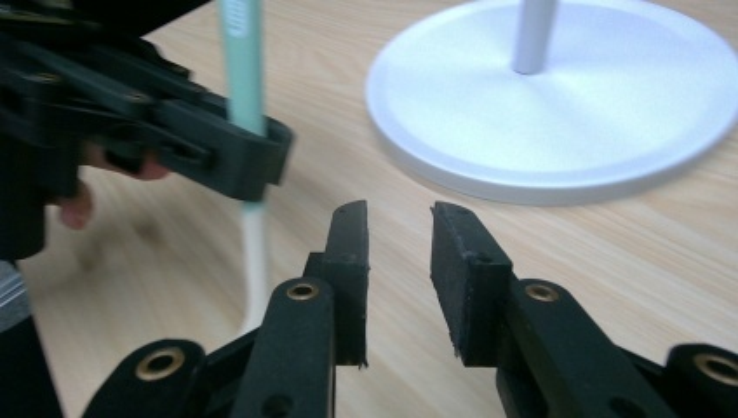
If I'm looking through this camera, how far away is the spatula located at column 242, row 60?
A. 11.8 cm
B. 6.3 cm
Answer:
A. 11.8 cm
If I'm looking through this camera, how far away is the point at column 80, row 288?
A. 82.4 cm
B. 41.1 cm
C. 10.2 cm
D. 20.5 cm
Answer:
D. 20.5 cm
If I'm looking through this camera, how far away is the point at column 521, row 164?
A. 40.9 cm
B. 18.8 cm
C. 27.7 cm
Answer:
B. 18.8 cm
If I'm looking through this camera, how far away is the point at column 131, row 328?
A. 18.2 cm
B. 4.8 cm
C. 9.4 cm
Answer:
A. 18.2 cm
If I'm looking through this camera, how far away is the point at column 394, row 289?
A. 29.6 cm
B. 9.7 cm
C. 16.9 cm
Answer:
C. 16.9 cm
If I'm looking through this camera, how far away is the point at column 65, row 133?
A. 11.3 cm
B. 19.7 cm
C. 34.3 cm
Answer:
A. 11.3 cm
Range to the point at column 138, row 314?
A. 12.5 cm
B. 8.3 cm
C. 5.5 cm
D. 18.7 cm
Answer:
D. 18.7 cm
